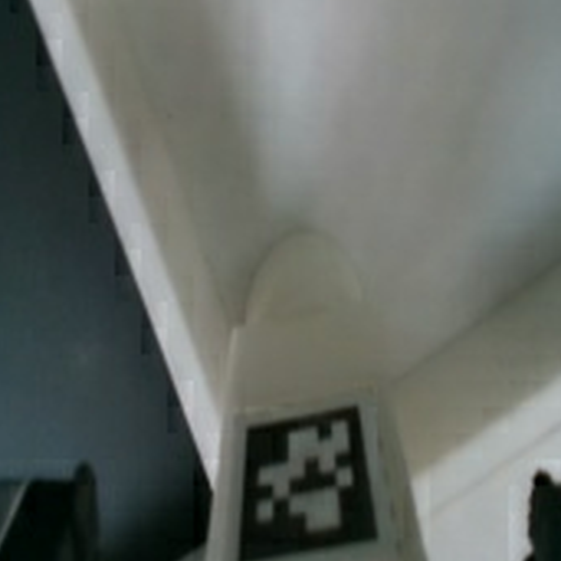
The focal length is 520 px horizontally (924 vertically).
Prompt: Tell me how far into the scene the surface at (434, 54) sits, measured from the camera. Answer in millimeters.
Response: 126 mm

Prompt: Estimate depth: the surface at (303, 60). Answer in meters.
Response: 0.127 m

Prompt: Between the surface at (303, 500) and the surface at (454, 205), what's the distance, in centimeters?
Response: 7.5 cm

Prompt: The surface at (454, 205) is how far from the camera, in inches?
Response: 5.3 in

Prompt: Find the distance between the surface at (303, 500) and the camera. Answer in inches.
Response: 3.2 in

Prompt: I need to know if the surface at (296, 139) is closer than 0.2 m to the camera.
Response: yes

